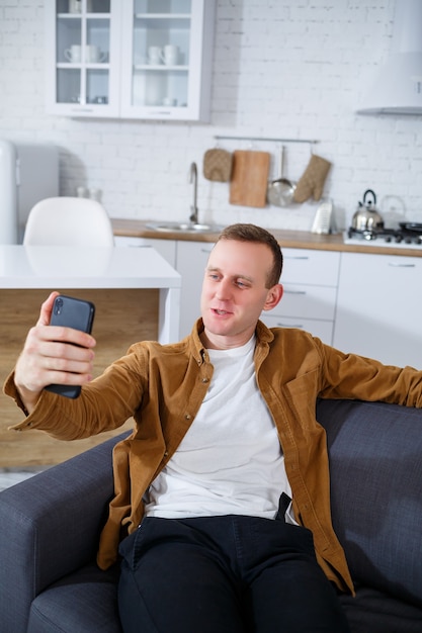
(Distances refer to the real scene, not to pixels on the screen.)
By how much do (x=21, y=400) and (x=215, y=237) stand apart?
263 cm

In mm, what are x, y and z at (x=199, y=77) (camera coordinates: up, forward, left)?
(1399, 3883, 65)

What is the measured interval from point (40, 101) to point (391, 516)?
12.5 ft

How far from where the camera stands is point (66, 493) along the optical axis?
54.7 inches

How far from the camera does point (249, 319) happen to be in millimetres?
1482

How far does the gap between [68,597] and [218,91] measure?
3.55m

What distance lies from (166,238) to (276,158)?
99 centimetres

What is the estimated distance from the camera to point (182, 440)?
4.71 ft

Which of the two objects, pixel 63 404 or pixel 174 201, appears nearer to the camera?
pixel 63 404

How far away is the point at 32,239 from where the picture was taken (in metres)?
3.16

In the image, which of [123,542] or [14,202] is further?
[14,202]

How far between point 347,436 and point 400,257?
2.20 m

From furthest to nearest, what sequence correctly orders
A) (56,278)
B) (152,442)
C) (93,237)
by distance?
(93,237) > (56,278) > (152,442)

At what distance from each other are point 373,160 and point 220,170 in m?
0.97

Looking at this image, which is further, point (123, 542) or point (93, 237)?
point (93, 237)

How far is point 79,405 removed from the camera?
1.27 metres

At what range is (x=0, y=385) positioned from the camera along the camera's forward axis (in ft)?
8.15

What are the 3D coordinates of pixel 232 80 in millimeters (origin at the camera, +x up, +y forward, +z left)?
(1488, 4184, -134)

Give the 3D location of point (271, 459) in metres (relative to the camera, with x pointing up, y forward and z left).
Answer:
(-0.31, 1.45, -0.13)

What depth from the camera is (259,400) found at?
58.5 inches

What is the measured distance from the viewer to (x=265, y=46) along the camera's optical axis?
13.5 ft

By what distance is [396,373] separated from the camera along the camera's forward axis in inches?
62.9

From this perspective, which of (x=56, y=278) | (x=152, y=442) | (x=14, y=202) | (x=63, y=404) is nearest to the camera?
(x=63, y=404)
